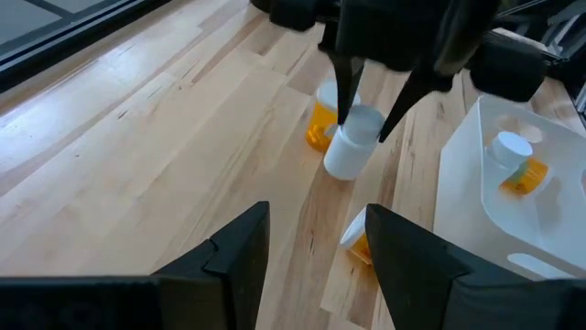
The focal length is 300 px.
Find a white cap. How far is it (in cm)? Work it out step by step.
Location: (511, 148)
Endpoints: (497, 135), (524, 162)
Size in the image = sqrt((524 - 497)**2 + (162 - 135)**2) = 38 px
Physical size ~ 3.8 cm
Depth = focal length * physical size / size in the image = 300 * 3.8 / 38 = 30.0 cm
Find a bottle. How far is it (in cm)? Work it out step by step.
Location: (354, 141)
Endpoints: (337, 177), (371, 107)
Size in the image = sqrt((371 - 337)**2 + (177 - 107)**2) = 78 px
Physical size ~ 7.4 cm
Depth = focal length * physical size / size in the image = 300 * 7.4 / 78 = 28.5 cm
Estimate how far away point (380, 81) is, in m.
0.465
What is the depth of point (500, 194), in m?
0.359
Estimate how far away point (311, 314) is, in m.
0.229
